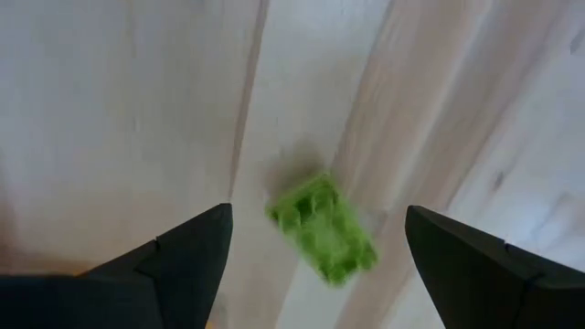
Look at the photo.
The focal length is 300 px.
From fingertips to the green studded plastic brick seen at (x=312, y=214), what's the distance in inches? Tell me briefly.
About 0.9 inches straight-line.
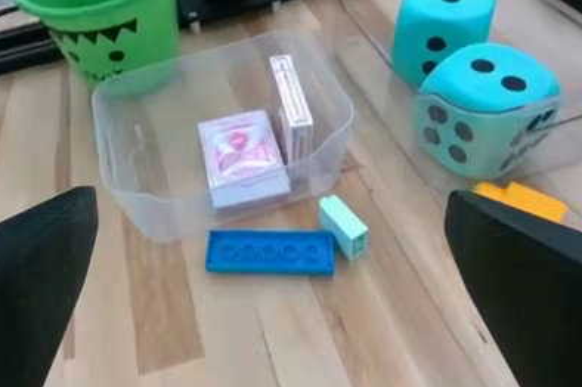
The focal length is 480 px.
From fingertips to the cyan foam die seen at (x=489, y=79), what's the distance in inches? Tell me briefly.
About 13.0 inches straight-line.
